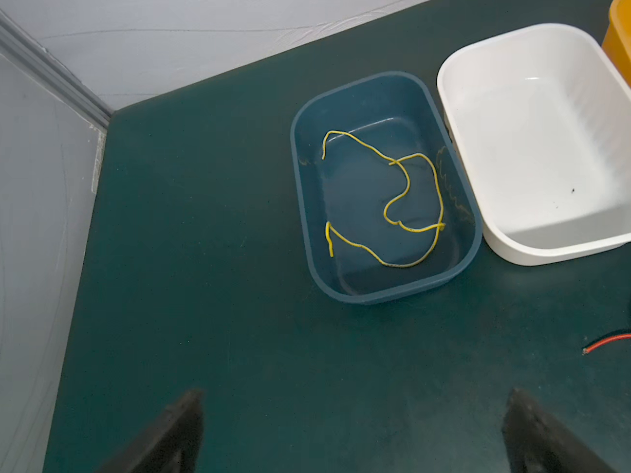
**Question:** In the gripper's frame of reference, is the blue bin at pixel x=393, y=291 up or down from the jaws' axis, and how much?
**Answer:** 8.7 centimeters down

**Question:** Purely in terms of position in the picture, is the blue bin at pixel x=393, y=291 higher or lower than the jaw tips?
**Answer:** higher

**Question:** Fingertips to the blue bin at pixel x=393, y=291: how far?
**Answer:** approx 19.5 centimeters

